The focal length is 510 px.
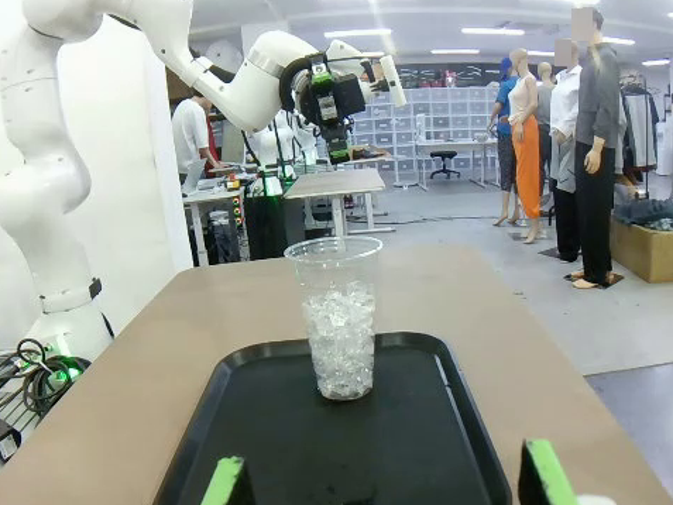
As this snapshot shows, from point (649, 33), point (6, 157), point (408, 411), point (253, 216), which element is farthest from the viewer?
point (649, 33)

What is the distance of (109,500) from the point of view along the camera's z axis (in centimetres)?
34.7

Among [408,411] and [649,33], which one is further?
[649,33]

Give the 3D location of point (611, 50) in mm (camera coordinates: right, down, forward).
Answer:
(1656, -1265, 2662)

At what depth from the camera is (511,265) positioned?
3763mm

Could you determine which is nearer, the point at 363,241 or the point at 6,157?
the point at 363,241

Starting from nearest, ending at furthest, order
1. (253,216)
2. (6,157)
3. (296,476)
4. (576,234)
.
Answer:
1. (296,476)
2. (6,157)
3. (253,216)
4. (576,234)

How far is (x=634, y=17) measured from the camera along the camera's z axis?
17.144 ft

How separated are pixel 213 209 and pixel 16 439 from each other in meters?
3.086

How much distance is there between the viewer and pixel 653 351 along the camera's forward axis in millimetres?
2229

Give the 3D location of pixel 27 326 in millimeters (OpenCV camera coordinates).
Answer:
(-1456, 320, 2107)

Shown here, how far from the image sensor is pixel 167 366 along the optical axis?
22.99 inches

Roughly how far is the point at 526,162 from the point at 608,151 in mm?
1378

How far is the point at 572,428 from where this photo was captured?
370 mm

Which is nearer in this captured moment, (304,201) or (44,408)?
(44,408)

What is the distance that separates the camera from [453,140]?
19.690 feet

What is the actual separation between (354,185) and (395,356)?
2818 mm

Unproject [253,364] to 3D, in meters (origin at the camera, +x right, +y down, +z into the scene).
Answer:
(-0.094, 0.125, 0.562)

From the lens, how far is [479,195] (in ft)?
19.897

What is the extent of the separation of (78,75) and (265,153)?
185.6 centimetres

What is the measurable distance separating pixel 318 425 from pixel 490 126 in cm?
579.3

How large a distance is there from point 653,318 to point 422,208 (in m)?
3.265

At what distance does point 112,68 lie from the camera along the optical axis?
5.800 feet
